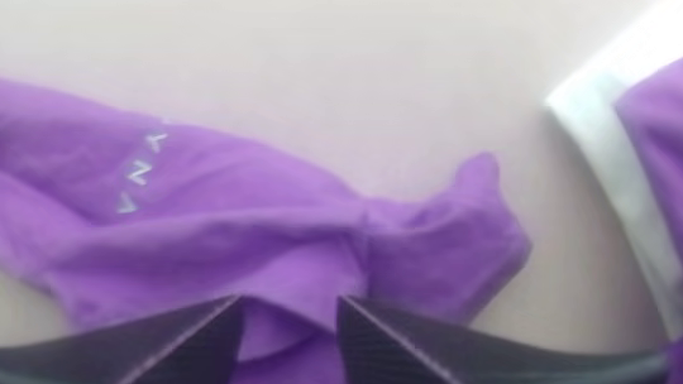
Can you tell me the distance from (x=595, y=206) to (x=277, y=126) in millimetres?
153

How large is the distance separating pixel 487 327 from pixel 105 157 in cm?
20.1

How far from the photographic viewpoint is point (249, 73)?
0.662ft

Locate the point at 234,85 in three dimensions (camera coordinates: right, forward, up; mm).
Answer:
(-52, 205, 53)

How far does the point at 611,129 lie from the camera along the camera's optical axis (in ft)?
0.480

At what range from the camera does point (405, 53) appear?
7.18 inches

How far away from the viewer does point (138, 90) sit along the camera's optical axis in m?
0.220

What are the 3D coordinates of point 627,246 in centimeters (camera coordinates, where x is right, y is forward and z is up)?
(13.6, 17.1, -2.5)

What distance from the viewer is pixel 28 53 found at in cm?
23.9

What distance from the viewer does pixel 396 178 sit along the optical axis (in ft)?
0.636

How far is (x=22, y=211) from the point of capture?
19.3cm

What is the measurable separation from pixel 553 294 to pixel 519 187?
5.5 cm

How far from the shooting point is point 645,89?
0.382ft

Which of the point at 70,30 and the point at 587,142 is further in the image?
the point at 70,30

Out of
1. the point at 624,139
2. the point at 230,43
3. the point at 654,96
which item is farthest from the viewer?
the point at 230,43

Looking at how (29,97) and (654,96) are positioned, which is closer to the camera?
(654,96)

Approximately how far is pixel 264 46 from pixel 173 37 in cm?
5.5

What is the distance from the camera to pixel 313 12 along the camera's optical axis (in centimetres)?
18.9

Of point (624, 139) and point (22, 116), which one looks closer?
point (624, 139)

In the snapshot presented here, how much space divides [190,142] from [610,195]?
0.180 meters

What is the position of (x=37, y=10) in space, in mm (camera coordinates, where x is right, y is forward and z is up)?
(-210, 231, 130)

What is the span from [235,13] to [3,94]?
16.9 cm

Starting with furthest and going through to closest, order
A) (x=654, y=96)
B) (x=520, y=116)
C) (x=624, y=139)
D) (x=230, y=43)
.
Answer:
1. (x=230, y=43)
2. (x=520, y=116)
3. (x=624, y=139)
4. (x=654, y=96)
